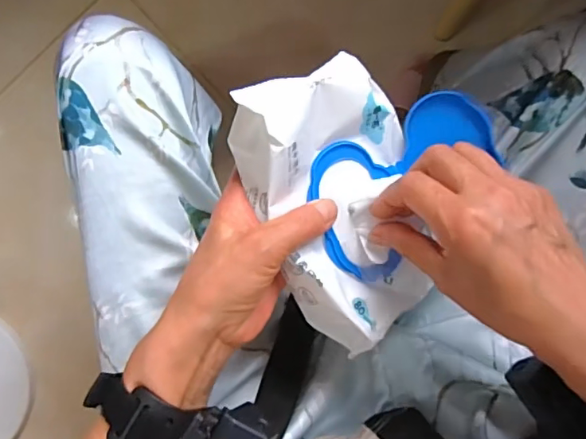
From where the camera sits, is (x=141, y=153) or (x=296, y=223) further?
(x=141, y=153)

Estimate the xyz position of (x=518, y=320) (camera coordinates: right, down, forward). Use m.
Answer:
(0.117, 0.052, 0.279)

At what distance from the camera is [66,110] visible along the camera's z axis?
397 millimetres

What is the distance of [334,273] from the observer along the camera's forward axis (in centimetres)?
34.7

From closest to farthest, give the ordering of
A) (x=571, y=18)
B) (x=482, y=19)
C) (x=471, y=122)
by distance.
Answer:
(x=471, y=122) < (x=571, y=18) < (x=482, y=19)

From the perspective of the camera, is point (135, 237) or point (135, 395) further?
point (135, 237)

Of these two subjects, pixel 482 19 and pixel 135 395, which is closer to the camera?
pixel 135 395

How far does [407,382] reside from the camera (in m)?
0.414

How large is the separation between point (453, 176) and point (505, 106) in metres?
0.201

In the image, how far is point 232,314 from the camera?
12.25 inches

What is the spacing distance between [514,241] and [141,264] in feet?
0.810

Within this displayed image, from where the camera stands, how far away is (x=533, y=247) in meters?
0.279

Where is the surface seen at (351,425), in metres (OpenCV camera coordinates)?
(0.047, 0.166, 0.430)

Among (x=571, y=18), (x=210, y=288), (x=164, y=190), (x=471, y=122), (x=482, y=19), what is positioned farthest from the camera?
(x=482, y=19)

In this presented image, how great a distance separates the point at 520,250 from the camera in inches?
10.91

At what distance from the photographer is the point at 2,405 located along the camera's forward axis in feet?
2.974

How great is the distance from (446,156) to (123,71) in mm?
242

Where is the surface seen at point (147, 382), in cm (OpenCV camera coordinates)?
(-8.2, 9.2, 29.9)

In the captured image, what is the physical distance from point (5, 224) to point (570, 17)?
0.865 meters

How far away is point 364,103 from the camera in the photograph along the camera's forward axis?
0.332 meters

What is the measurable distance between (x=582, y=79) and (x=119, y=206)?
36.7 cm

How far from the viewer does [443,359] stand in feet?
1.304

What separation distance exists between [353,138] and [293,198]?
2.25 inches
